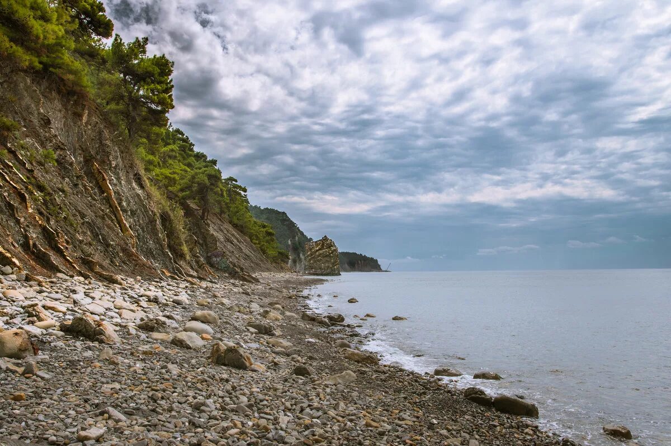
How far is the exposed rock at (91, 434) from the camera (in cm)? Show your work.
Edges: (76, 435), (104, 433)
Physical size ≈ 32.3 cm
Apparent size = √((104 - 76)² + (435 - 433)²) = 28 px
Focal length ≈ 380 px
Distance = focal length · physical size / apparent size = 380 · 32.3 / 28 = 438.4 cm
